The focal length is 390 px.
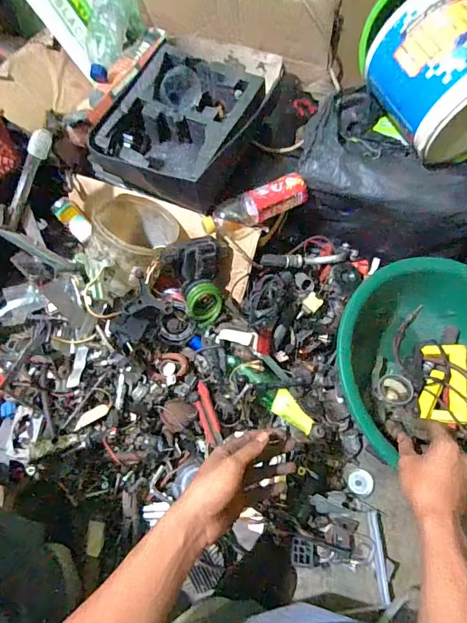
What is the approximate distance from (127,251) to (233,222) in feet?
0.640

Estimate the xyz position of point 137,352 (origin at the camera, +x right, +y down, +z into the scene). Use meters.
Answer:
(-0.169, 0.073, 0.699)

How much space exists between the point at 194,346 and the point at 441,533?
460 millimetres

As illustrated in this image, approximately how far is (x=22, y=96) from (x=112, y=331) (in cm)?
48.7

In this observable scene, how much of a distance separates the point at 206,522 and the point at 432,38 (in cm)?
69.6

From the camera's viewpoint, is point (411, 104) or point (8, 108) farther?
point (8, 108)

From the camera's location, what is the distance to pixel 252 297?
0.749 meters

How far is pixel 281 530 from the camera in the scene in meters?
0.623

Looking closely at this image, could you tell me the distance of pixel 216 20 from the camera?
791mm

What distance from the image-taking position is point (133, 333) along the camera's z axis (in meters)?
0.670

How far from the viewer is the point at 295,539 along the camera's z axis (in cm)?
61.4

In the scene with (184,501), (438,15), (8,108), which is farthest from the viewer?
(8,108)

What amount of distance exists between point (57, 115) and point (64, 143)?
2.16 inches

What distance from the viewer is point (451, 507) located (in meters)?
0.432

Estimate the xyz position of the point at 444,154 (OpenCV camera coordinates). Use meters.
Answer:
(0.381, -0.283, 0.711)

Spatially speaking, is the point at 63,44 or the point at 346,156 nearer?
the point at 346,156

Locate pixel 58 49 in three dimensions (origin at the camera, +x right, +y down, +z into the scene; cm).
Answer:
(-35.3, -53.1, 79.8)

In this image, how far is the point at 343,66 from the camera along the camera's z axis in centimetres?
81.0

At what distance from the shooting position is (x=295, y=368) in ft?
2.413

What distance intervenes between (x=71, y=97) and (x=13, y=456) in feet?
2.285

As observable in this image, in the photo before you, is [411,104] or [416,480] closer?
[416,480]

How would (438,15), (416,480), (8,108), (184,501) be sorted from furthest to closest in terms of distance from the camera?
(8,108), (438,15), (416,480), (184,501)

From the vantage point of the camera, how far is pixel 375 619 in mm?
541
